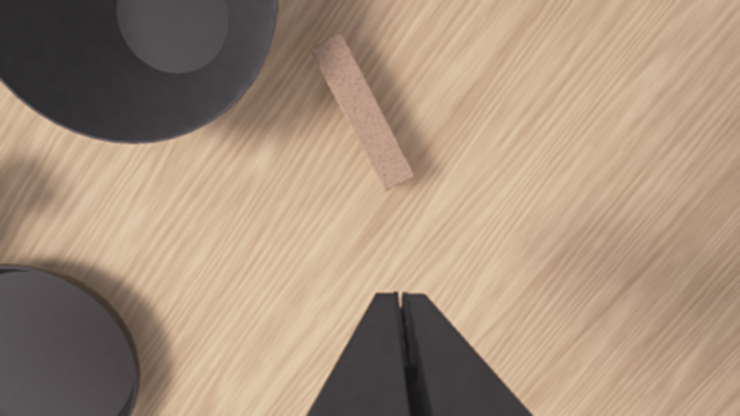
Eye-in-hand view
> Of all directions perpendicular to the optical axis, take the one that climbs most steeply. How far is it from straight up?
79°
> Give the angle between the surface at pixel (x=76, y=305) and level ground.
0°
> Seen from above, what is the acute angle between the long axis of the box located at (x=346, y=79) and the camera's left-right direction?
62°
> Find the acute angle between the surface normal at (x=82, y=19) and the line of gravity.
47°
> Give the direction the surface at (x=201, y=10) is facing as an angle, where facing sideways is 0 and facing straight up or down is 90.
90°
